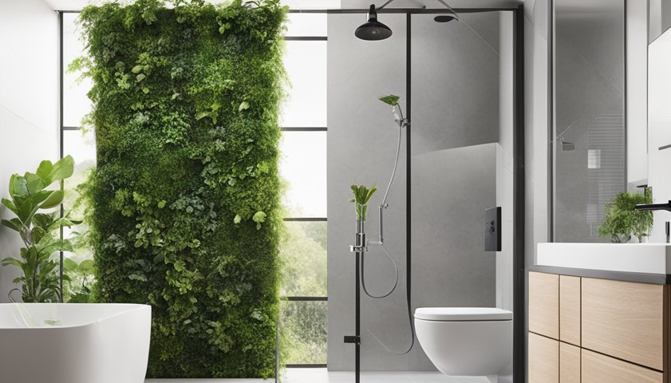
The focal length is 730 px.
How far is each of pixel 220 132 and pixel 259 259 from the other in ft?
3.03

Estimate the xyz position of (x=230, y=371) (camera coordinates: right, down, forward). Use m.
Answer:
(-0.73, 1.25, 5.05)

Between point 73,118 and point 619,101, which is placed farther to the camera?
point 73,118

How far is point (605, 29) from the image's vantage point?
370cm

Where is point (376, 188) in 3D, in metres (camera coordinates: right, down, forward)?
(0.25, -0.02, 4.48)

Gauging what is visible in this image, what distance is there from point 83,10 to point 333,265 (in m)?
2.51

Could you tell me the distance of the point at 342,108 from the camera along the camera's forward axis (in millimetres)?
4980

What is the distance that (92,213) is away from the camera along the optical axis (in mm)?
5099

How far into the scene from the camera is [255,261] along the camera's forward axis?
508cm

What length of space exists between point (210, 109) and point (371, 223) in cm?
150

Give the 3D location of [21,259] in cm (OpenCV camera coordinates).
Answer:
(-219, 47, 503)

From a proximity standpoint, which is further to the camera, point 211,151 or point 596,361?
point 211,151

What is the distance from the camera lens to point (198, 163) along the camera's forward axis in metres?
5.13

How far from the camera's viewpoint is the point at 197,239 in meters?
5.07

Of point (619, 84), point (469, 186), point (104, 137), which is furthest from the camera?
point (104, 137)

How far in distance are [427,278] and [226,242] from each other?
152 centimetres

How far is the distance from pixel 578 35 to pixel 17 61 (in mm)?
3634

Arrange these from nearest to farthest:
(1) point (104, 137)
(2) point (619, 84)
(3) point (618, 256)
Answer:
(3) point (618, 256), (2) point (619, 84), (1) point (104, 137)

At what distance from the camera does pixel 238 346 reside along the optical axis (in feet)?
16.6

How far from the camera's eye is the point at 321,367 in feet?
17.9

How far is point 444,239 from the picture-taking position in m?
4.29

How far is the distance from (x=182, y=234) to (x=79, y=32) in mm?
1746
